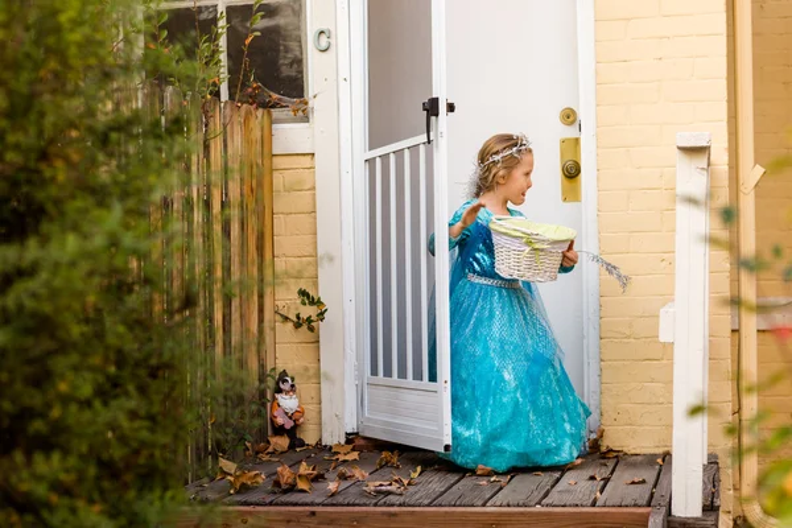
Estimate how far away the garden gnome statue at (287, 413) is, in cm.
556.2
